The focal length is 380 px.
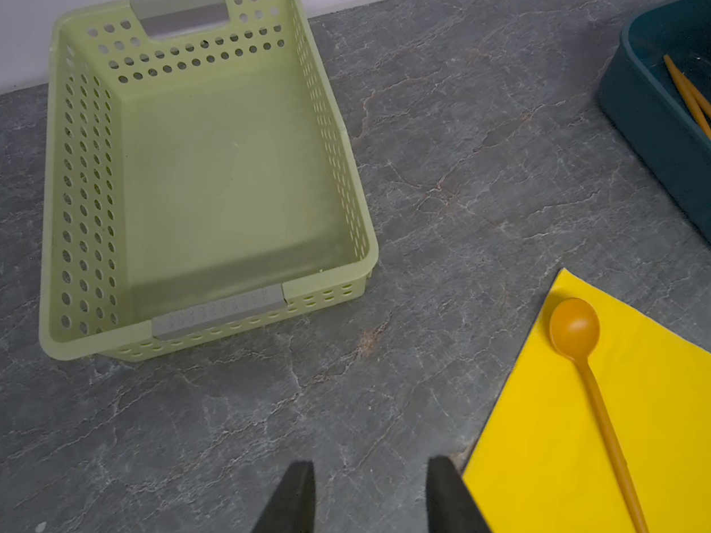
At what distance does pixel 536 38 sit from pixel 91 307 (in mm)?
502

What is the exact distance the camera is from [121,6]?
1.119 feet

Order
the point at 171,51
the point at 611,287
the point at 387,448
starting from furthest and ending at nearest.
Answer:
the point at 171,51, the point at 611,287, the point at 387,448

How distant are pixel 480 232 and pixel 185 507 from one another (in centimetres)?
30.6

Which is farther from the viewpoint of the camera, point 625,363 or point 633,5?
point 633,5

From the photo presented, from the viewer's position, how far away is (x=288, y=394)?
0.297 meters

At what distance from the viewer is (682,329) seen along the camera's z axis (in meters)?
0.307

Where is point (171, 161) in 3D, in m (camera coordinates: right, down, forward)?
(-0.178, -0.095, 0.376)

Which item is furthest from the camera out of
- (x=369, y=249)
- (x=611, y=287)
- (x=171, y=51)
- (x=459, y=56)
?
(x=459, y=56)

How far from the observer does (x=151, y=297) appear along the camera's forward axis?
0.326m

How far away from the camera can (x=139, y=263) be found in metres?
0.338

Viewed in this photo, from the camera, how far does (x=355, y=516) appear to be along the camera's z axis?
0.266m

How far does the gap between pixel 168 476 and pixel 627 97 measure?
487 millimetres

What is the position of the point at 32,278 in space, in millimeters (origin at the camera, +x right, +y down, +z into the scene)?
(-280, 10, 339)

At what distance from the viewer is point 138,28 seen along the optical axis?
0.357m

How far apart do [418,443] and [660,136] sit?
32.4cm

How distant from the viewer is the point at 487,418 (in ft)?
0.941

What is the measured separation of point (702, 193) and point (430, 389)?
277 mm

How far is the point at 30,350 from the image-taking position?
1.038ft

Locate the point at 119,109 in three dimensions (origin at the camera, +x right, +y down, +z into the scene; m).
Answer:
(-0.240, -0.149, 0.396)

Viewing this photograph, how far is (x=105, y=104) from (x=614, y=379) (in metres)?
0.503

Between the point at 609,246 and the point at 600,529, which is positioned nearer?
the point at 600,529

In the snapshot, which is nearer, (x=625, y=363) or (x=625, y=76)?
(x=625, y=363)
